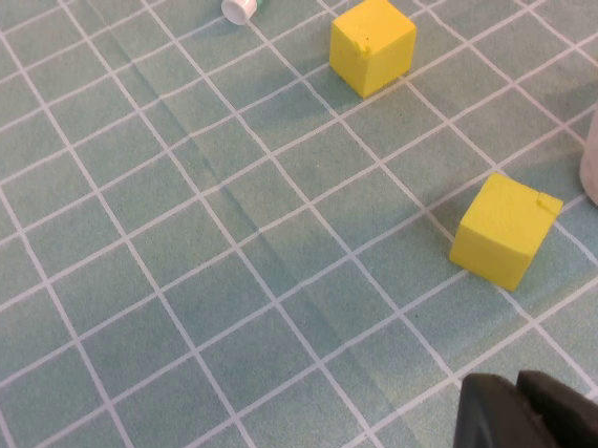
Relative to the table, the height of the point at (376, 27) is 3.5 centimetres.
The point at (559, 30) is 0.0 centimetres above the table.
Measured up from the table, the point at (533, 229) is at 3.5 centimetres.
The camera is 29.4 centimetres above the table.
